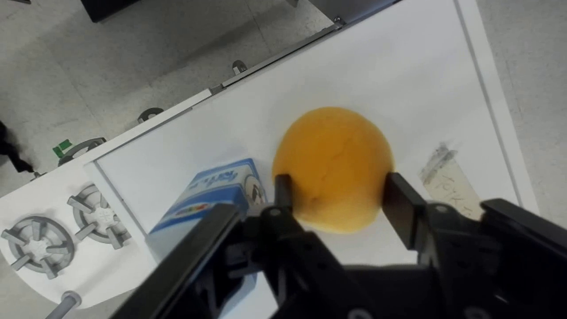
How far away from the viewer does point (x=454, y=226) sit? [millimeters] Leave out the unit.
117

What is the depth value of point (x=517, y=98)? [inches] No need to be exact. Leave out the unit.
42

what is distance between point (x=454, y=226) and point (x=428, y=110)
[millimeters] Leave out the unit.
119

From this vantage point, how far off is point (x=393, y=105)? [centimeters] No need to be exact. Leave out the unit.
21

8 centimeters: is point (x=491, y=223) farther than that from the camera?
Yes.

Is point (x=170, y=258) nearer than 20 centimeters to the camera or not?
Yes.

